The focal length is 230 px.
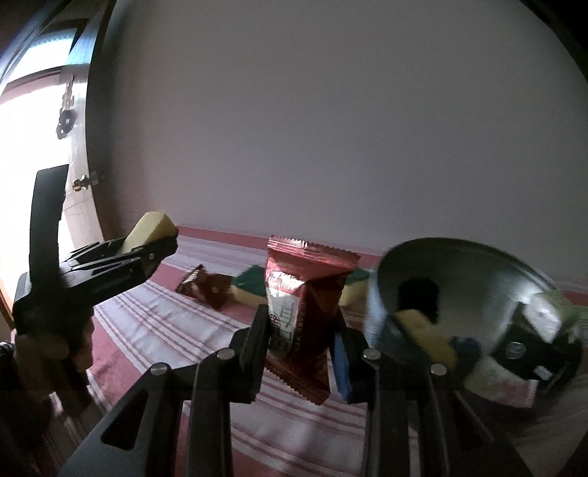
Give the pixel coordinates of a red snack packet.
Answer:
[305,294]

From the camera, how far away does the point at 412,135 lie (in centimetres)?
31.0

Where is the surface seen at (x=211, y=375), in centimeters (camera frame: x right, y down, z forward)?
(-2.7, 4.0, 6.3)

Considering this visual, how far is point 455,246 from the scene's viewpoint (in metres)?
0.256

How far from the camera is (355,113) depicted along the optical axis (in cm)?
33.1

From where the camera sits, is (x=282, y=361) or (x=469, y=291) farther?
(x=469, y=291)

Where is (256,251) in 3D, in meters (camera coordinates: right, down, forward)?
(-0.064, -0.003, 0.391)

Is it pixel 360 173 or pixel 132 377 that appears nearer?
pixel 132 377

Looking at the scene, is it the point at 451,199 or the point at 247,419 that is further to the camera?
the point at 451,199

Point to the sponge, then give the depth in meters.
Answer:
(153, 228), 0.177 meters

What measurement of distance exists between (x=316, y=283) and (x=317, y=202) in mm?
360

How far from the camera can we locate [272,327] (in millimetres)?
103

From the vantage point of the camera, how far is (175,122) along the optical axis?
0.472 meters

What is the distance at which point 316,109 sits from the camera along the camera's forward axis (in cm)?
35.2

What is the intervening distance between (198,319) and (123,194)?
2.420 ft

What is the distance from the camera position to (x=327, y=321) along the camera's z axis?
9.9cm

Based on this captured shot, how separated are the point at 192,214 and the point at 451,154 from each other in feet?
1.998

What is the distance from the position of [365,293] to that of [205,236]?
36.1 cm

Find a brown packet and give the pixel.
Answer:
[206, 286]

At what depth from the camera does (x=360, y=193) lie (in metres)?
0.391
